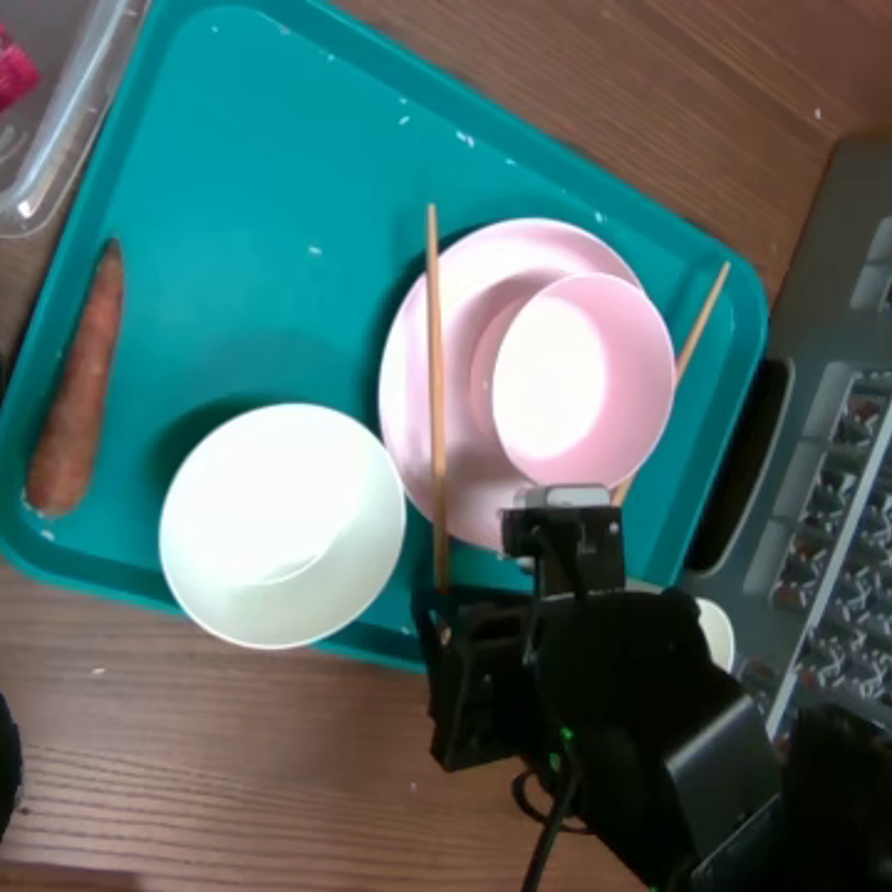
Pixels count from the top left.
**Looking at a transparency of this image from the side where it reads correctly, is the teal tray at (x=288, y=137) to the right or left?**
left

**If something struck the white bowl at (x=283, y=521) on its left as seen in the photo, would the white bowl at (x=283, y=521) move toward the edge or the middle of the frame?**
the middle

